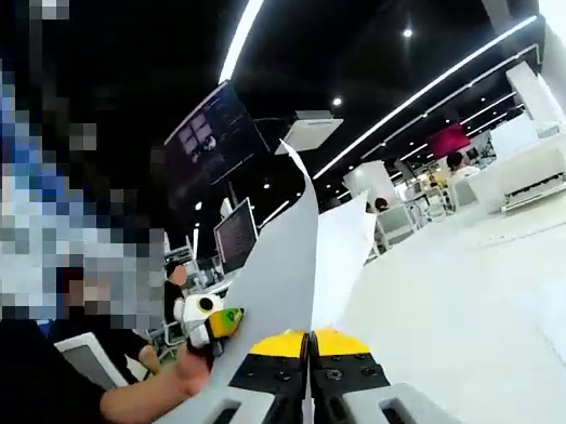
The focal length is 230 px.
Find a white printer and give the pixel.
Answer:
[528, 176]

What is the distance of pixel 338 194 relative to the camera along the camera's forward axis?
17.136 ft

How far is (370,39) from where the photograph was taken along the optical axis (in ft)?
7.017

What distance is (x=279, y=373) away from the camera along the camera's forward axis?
6.4cm

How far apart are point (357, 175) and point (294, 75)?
327.2 cm

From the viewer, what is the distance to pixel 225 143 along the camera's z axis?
832 mm

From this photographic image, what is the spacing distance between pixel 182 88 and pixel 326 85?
77.43 inches

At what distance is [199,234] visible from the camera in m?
5.009

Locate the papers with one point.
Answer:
[281,268]

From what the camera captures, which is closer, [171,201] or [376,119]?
[171,201]

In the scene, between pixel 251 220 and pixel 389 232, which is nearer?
pixel 251 220

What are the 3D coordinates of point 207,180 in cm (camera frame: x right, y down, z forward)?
(-31.3, -13.3, 90.0)

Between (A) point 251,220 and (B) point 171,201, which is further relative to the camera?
(B) point 171,201

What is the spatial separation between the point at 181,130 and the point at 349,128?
395.1cm

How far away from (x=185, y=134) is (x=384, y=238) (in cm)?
268.9

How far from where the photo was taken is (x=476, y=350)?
12.1 centimetres

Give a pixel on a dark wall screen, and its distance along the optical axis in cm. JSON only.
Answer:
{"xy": [211, 145], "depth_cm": 85.4}

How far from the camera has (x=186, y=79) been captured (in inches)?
81.64

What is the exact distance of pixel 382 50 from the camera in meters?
2.345

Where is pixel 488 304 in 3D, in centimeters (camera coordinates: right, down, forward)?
(24.2, 10.7, 17.0)
